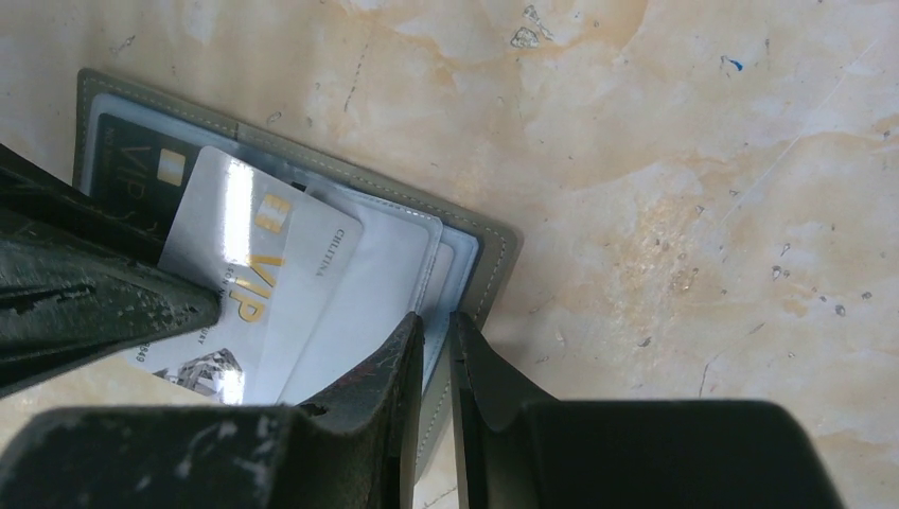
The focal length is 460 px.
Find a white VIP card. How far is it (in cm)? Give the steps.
Location: (260, 243)
Opposite edges: (163, 251), (317, 321)
Span in the image = √((317 − 163)² + (321 − 251)²) = 169 px
Physical span ≈ 5.6 cm
Distance = focal length × physical span / span in the image = 460 × 5.6 / 169 = 15.2 cm
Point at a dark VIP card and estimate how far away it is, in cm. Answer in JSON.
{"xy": [144, 161], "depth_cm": 16.1}
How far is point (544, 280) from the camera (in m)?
0.148
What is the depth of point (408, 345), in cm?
11.3
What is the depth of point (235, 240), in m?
0.151
